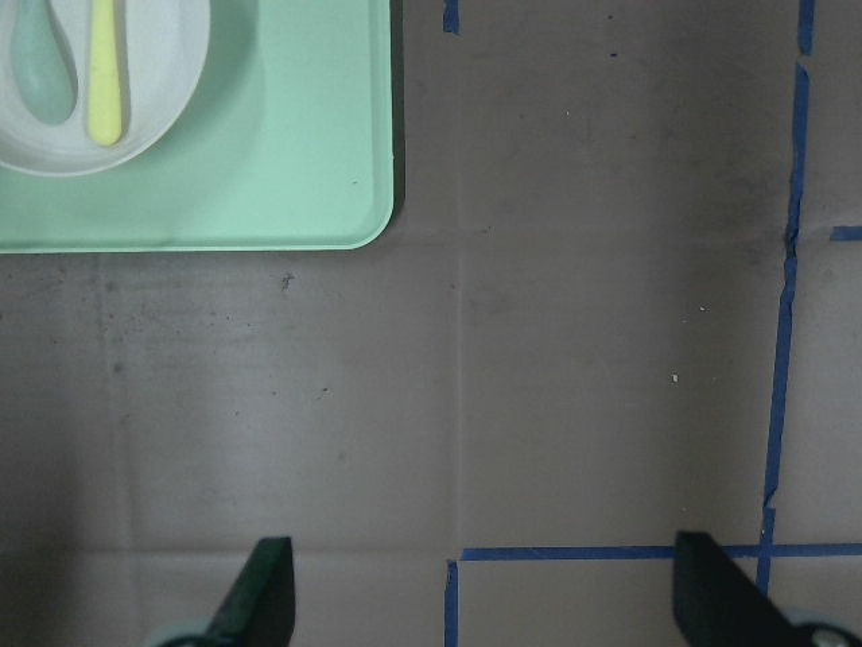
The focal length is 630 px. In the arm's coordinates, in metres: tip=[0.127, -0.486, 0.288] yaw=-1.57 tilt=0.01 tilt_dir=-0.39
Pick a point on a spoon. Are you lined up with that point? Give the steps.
Spoon: pixel (43, 74)
Spot straight below the gripper: (452, 369)
Gap right in the image: about -0.265 m
Gap up in the image: about 0.206 m
Image right, in the arm's axes = (cos(yaw), sin(yaw)) = (cos(-1.57), sin(-1.57)) = (0.001, -1.000)
Image up, in the arm's axes = (-sin(yaw), cos(yaw)) = (1.000, 0.001)
Move = gap right * image right + gap up * image up = -0.265 * (0.001, -1.000) + 0.206 * (1.000, 0.001) = (0.206, 0.265) m
New position = tip + move = (0.127, -0.486) + (0.206, 0.265) = (0.333, -0.221) m
Length of the move = sqrt(0.206^2 + 0.265^2) = 0.336 m
Lined up (within 0.02 m)? 0.336 >= 0.02, so no
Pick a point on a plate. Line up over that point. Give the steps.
Plate: pixel (166, 33)
Spot straight below the gripper: (452, 369)
Gap right in the image: about -0.182 m
Gap up in the image: about 0.230 m
Image right, in the arm's axes = (cos(yaw), sin(yaw)) = (cos(-1.57), sin(-1.57)) = (0.001, -1.000)
Image up, in the arm's axes = (-sin(yaw), cos(yaw)) = (1.000, 0.001)
Move = gap right * image right + gap up * image up = -0.182 * (0.001, -1.000) + 0.230 * (1.000, 0.001) = (0.230, 0.182) m
New position = tip + move = (0.127, -0.486) + (0.230, 0.182) = (0.357, -0.304) m
Length of the move = sqrt(0.230^2 + 0.182^2) = 0.293 m
Lined up to begin with (within 0.02 m)? 0.293 >= 0.02, so no
